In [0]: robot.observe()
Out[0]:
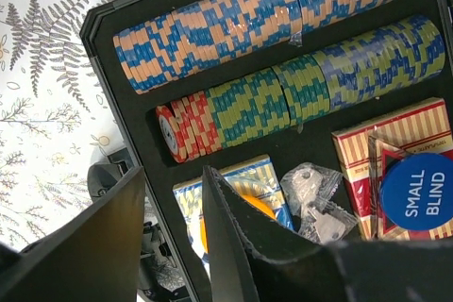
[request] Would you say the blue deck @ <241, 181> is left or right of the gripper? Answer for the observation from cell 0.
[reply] right
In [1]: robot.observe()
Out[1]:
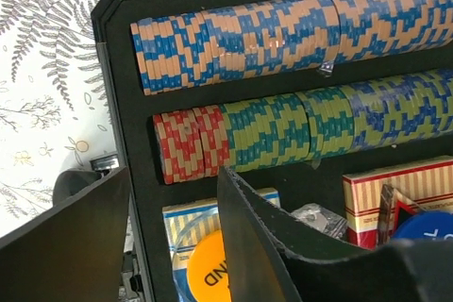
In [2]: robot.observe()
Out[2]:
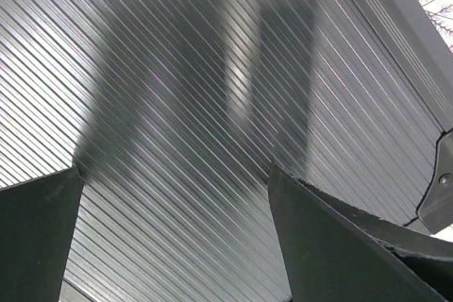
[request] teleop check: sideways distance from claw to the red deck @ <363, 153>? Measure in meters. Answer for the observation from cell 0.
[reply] right: 0.117 m
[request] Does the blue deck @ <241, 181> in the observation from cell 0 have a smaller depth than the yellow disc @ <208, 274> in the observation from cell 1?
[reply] no
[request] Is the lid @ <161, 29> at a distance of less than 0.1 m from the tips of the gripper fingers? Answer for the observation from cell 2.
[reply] yes
